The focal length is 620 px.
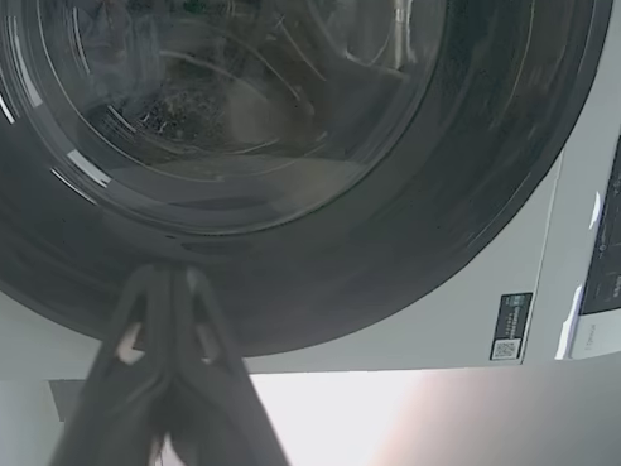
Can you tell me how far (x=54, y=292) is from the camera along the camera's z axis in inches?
17.93

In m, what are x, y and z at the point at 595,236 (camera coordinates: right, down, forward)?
(0.221, 0.003, 0.541)

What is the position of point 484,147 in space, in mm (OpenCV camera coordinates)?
(117, -59, 456)

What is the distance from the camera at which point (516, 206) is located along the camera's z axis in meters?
0.464

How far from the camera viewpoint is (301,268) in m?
0.473

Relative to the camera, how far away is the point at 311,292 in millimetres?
473

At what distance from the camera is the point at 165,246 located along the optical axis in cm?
46.4

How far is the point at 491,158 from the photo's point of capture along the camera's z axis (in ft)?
1.502

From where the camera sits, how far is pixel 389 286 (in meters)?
0.473

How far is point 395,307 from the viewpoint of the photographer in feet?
1.546

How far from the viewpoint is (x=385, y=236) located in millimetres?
473
